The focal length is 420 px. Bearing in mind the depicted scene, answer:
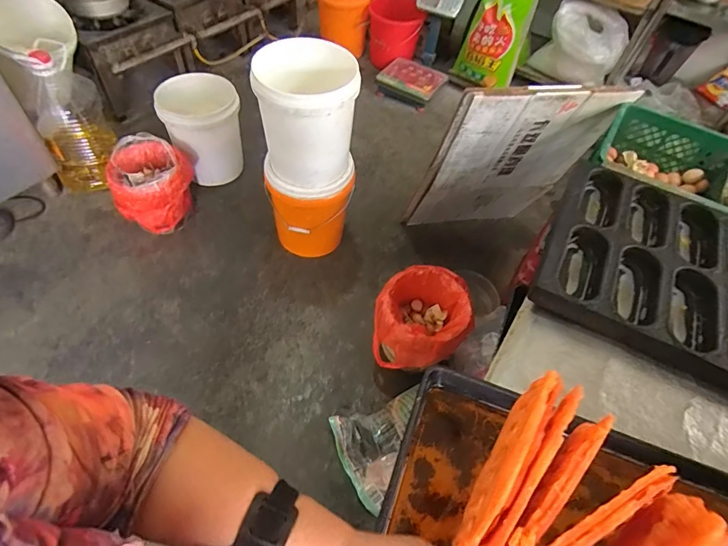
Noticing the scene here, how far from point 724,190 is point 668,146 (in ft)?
0.656

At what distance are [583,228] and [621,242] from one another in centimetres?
7.2

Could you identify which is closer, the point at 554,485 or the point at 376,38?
the point at 554,485

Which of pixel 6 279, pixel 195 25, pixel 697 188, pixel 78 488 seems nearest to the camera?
pixel 78 488

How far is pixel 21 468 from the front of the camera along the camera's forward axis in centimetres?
21.7

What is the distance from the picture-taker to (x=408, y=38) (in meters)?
2.516

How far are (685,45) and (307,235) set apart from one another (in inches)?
85.89

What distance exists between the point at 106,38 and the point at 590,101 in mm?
1945

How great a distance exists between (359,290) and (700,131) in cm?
116.2

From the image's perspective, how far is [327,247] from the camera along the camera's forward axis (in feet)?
5.524

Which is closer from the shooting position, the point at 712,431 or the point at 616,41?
the point at 712,431

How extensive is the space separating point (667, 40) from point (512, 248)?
4.937 ft

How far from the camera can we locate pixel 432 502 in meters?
0.555

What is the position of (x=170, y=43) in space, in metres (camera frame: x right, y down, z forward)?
(-0.903, -1.074, 1.979)

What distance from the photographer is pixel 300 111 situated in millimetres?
1153

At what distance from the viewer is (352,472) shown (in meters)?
1.226

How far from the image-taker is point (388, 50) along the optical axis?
2570 millimetres

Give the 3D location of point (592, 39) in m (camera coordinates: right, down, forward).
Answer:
(1.227, -1.256, 2.271)

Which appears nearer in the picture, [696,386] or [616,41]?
[696,386]

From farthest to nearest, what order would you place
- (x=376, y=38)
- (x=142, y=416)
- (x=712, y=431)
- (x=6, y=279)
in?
(x=376, y=38) → (x=6, y=279) → (x=712, y=431) → (x=142, y=416)

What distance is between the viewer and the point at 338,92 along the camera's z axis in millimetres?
1152

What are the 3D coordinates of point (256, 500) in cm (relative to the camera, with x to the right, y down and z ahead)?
(-8.3, 17.5, 32.5)

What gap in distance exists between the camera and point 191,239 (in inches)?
66.48
